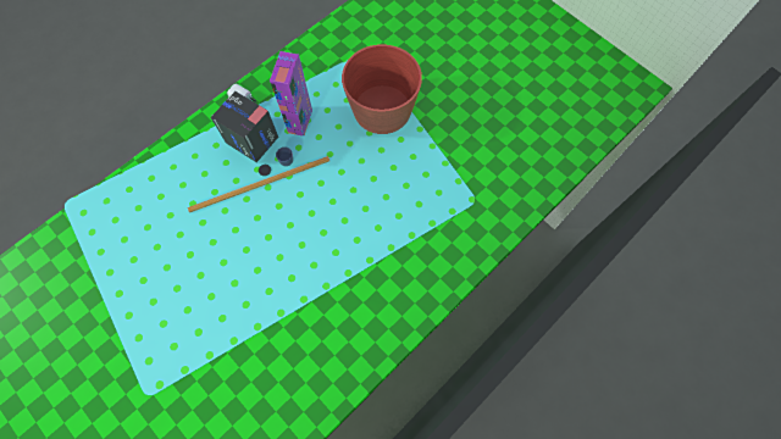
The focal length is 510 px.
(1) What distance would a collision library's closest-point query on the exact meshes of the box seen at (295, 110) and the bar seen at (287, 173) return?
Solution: Approximately 5.8cm.
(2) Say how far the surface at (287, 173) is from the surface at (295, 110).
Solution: Approximately 11.8cm.
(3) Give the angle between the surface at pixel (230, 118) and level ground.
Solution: Approximately 1 deg.
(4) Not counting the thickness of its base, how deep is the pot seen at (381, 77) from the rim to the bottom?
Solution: Approximately 9.7cm.
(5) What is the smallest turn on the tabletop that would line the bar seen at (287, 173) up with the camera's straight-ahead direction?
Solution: Approximately 67 deg.
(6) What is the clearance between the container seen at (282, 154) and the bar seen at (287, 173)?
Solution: Approximately 1.1cm.
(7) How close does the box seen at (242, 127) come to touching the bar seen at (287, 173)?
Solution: Approximately 3.9cm.
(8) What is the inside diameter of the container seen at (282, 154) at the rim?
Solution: Approximately 2.7cm.
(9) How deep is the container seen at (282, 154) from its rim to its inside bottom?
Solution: Approximately 1.7cm.
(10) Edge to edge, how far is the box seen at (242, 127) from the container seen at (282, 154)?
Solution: Approximately 2.6cm.
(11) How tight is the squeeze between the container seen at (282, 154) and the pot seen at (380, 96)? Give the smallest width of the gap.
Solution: Approximately 13.2cm.
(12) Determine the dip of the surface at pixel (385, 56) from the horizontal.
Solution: Approximately 83 deg.
